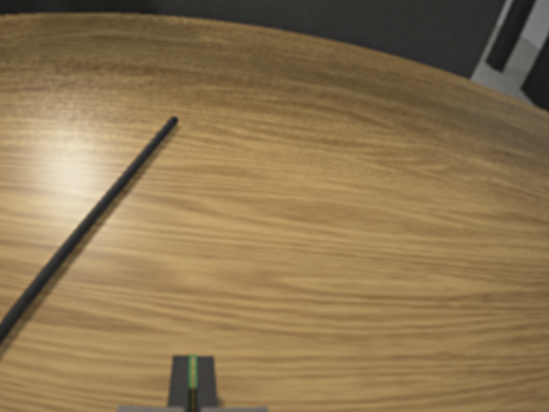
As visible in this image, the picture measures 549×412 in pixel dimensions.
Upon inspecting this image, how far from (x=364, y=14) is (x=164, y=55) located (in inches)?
15.02

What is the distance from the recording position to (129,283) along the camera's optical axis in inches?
5.36

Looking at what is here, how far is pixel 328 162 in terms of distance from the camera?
0.21 metres

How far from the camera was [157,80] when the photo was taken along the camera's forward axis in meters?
0.23

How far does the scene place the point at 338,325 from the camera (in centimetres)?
14.7

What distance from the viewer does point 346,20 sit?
1.745ft

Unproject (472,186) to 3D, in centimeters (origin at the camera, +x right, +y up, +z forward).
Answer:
(13.2, 1.4, 24.1)

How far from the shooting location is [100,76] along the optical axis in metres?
0.23

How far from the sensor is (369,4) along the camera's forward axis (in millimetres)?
514

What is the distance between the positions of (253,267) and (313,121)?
11.8cm

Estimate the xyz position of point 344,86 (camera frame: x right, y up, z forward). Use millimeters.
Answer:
(55, 88, 285)

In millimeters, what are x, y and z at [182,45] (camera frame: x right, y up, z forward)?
(-65, 123, 277)

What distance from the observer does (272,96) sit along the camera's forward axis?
24.9 centimetres

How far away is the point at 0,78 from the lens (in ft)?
0.68

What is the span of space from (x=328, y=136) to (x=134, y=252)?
0.447ft
